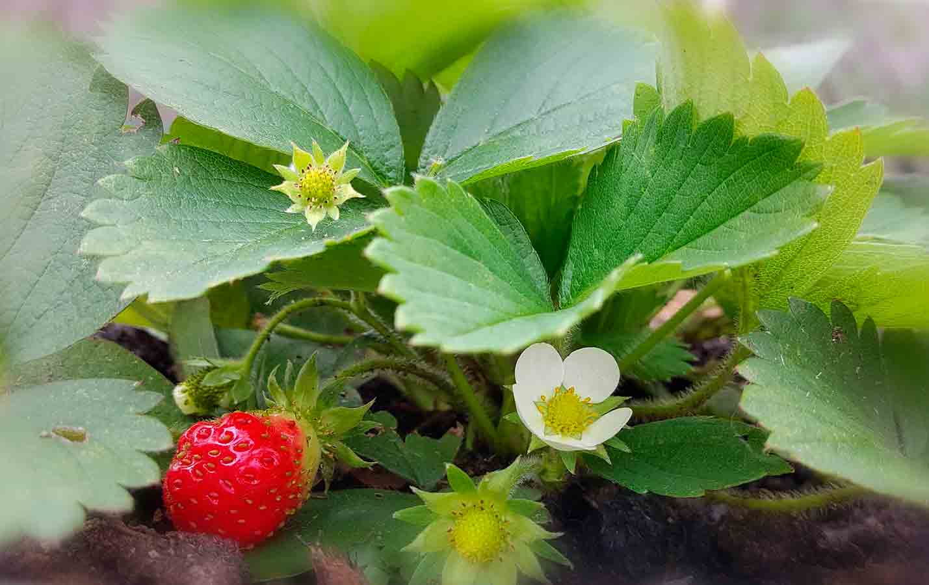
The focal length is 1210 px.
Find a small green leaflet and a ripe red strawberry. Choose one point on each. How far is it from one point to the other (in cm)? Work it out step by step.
Small green leaflet: at (201, 223), depth ≈ 22.1 cm
Ripe red strawberry: at (240, 476), depth ≈ 22.5 cm
Gap across the image ≈ 4.7 cm
Depth gap = 22.5 - 22.1 = 0.4 cm
Distance = √(gap across the image² + depth gap²) = √(4.7² + 0.4²) = 4.7 cm
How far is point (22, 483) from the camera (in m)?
0.20
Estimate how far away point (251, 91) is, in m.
0.24
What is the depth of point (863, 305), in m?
0.23
